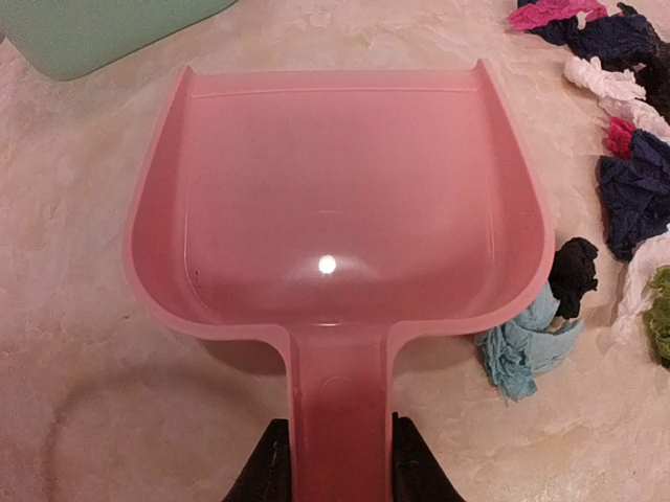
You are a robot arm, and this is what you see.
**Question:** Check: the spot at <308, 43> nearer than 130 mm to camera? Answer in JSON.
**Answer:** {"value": false}

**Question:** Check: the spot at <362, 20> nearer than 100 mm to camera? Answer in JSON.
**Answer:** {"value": false}

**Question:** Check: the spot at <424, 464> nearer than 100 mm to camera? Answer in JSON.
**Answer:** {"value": true}

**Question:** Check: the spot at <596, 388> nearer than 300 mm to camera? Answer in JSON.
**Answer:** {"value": true}

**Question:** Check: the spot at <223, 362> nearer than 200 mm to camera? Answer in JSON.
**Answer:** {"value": true}

